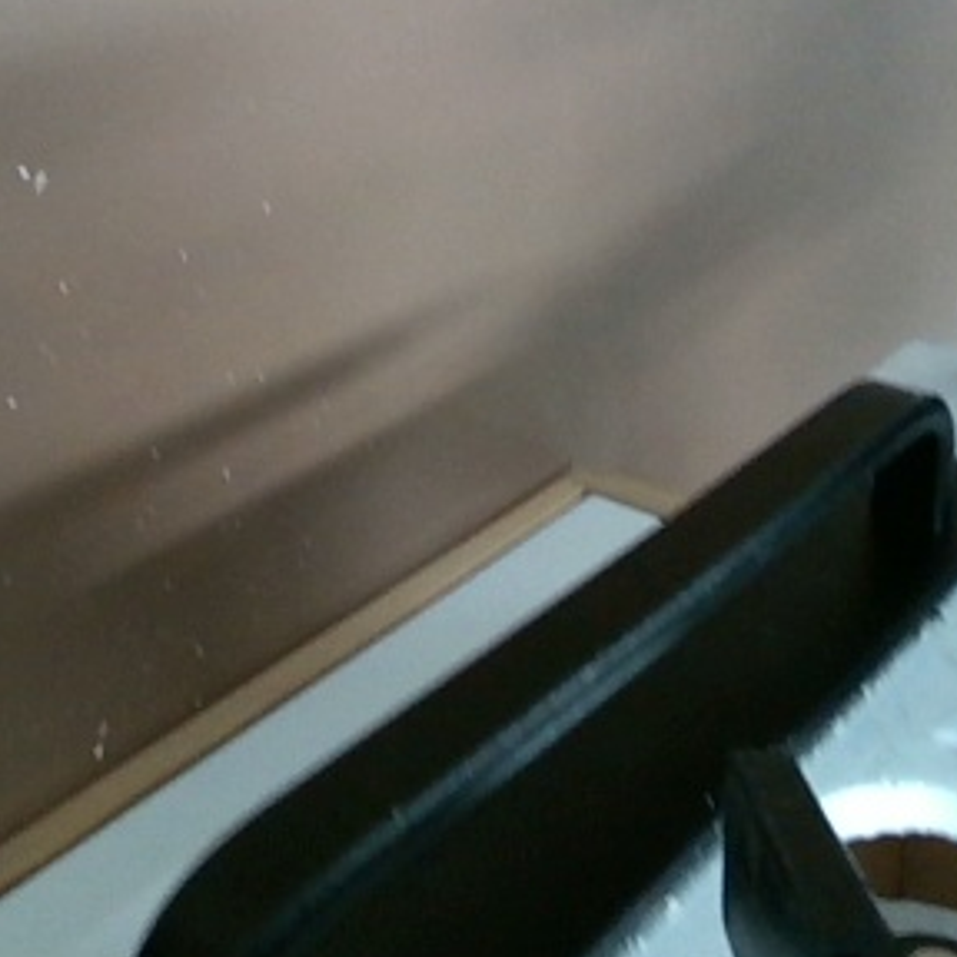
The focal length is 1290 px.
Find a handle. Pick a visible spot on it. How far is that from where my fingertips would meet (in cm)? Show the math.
Where the fingertips would meet: at (351, 777), depth ≈ 16.4 cm
Handle: at (589, 759), depth ≈ 20.5 cm
Forward = object depth − fingertip depth = 20.5 − 16.4 = 4.1 cm
Right of the fingertips ≈ 3.5 cm
Down from the fingertips ≈ 1.3 cm
Straight-line distance = √(forward² + right² + down²) = √(4.1² + 3.5² + 1.3²) = 5.5 cm
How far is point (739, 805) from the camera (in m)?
0.14
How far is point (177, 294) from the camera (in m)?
0.30
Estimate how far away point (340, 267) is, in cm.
33.5
